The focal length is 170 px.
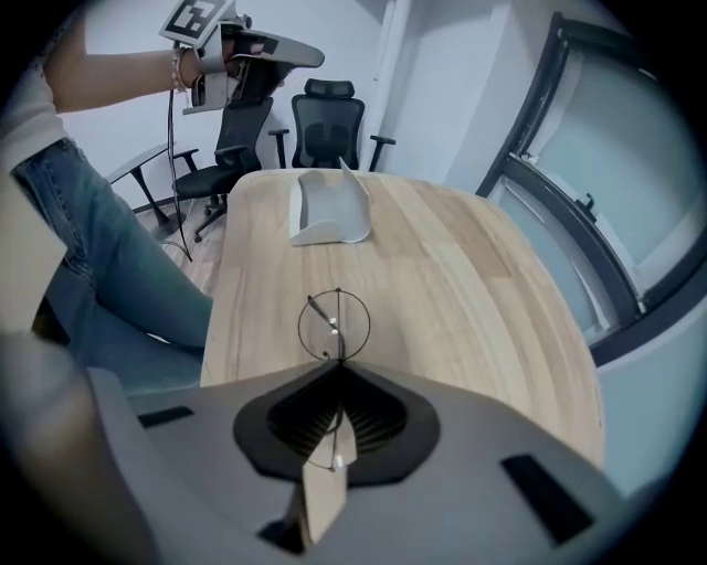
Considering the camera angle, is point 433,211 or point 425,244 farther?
point 433,211

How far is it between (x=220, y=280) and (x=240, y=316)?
0.166 feet

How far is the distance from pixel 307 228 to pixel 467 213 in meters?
0.37

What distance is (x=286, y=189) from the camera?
0.864 ft

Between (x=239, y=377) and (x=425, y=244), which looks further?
(x=425, y=244)

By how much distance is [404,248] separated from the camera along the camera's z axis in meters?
0.21

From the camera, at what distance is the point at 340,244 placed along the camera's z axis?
20.0 centimetres

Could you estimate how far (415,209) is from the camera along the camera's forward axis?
0.28 meters

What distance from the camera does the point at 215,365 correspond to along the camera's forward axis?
106 millimetres

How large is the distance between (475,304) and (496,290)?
63mm

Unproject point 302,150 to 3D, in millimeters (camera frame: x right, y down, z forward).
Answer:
(-303, -871, 920)

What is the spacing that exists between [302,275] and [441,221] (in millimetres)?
264

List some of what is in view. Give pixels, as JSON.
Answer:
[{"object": "glasses", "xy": [333, 323]}]

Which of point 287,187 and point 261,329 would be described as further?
point 287,187

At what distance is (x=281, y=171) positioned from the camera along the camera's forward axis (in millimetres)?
307

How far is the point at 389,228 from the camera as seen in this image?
0.23 metres

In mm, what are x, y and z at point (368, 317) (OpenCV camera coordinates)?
(19, 33, 151)

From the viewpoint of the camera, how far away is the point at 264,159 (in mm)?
1127
